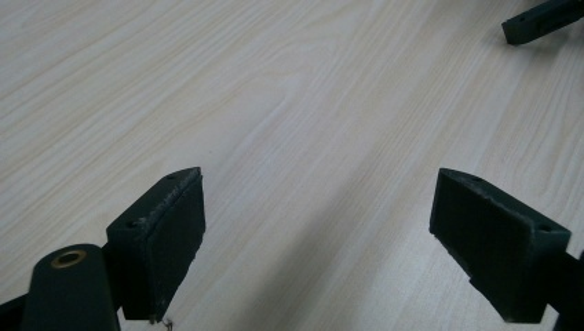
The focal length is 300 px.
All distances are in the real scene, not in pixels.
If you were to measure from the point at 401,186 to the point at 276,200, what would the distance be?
0.073 metres

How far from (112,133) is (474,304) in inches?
8.79

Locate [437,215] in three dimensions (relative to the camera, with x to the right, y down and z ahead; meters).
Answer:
(0.045, 0.016, 0.093)

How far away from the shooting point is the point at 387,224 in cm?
16.5

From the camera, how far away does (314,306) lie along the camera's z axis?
0.146 meters

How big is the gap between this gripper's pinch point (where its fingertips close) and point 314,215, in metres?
0.055

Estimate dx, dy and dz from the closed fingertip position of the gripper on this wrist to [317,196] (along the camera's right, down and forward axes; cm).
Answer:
(0.5, 1.0, 5.6)

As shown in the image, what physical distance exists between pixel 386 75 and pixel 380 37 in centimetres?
3.7

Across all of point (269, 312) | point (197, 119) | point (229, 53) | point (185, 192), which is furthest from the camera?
point (229, 53)

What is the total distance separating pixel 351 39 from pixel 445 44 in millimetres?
72

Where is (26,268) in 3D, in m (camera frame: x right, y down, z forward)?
(-0.132, 0.051, 0.148)

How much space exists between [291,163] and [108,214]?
104 millimetres

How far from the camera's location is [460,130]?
0.193 meters

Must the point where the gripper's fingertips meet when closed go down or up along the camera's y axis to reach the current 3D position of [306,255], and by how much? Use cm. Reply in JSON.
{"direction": "down", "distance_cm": 3.9}

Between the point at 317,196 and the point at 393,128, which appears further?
the point at 393,128

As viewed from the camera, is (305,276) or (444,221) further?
(305,276)

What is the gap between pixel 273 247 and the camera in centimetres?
15.7

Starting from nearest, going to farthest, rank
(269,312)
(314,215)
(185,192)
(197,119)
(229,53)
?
(185,192) → (269,312) → (314,215) → (197,119) → (229,53)

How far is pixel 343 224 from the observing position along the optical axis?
164 millimetres

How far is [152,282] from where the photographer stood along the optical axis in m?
0.065

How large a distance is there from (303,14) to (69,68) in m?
0.173

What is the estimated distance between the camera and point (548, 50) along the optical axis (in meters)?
0.228

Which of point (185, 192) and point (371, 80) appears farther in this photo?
point (371, 80)

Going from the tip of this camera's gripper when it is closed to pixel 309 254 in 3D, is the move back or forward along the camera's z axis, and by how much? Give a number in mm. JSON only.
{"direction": "forward", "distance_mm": 43}

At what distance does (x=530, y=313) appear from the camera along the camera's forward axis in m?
0.067

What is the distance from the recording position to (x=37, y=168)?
17.0 centimetres

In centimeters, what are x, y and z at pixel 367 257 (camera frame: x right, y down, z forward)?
(3.9, 4.8, 15.7)
